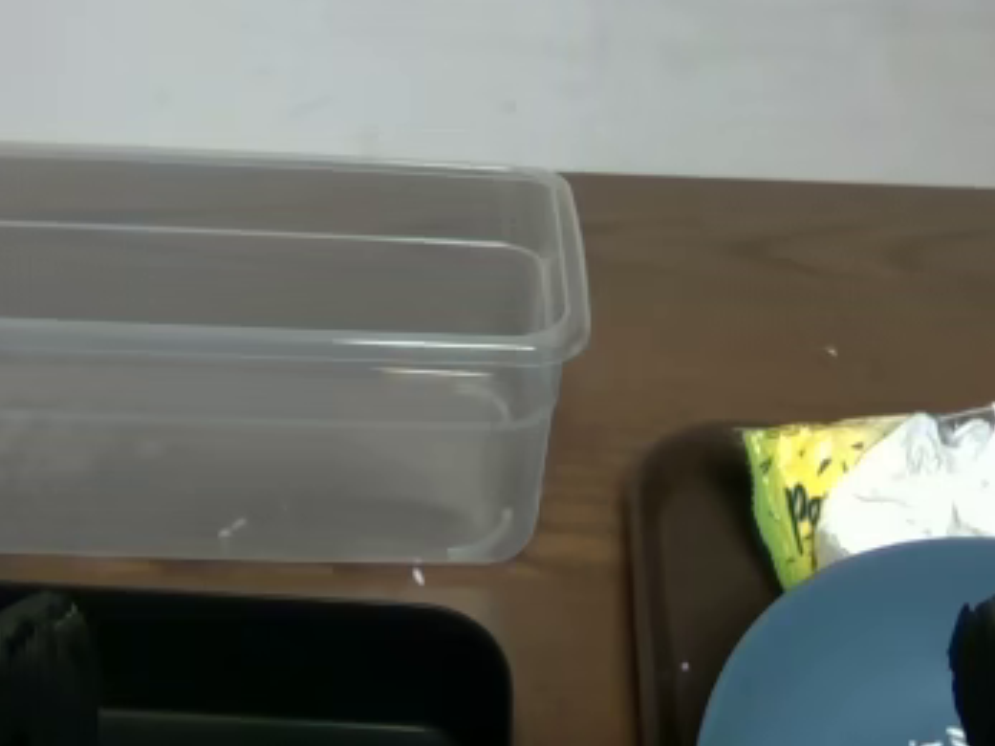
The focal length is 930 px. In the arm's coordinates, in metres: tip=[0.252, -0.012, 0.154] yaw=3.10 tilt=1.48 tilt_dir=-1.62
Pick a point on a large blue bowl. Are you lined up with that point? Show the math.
Large blue bowl: at (832, 704)
Where the gripper would land if lowered vertically: below the image
Gap right in the image ≈ 0.097 m
Gap up in the image ≈ 0.101 m
Image right, in the arm's axes = (cos(yaw), sin(yaw)) = (cos(3.10), sin(3.10)) = (-0.999, 0.042)
Image up, in the arm's axes = (-sin(yaw), cos(yaw)) = (-0.042, -0.999)
Move = gap right * image right + gap up * image up = 0.097 * (-0.999, 0.042) + 0.101 * (-0.042, -0.999) = (-0.101, -0.097) m
Goal = tip + move = (0.252, -0.012) + (-0.101, -0.097) = (0.151, -0.109) m
Distance to move = sqrt((-0.101)^2 + (-0.097)^2) = 0.140 m
Lined up (within 0.02 m)? 0.140 >= 0.02, so no
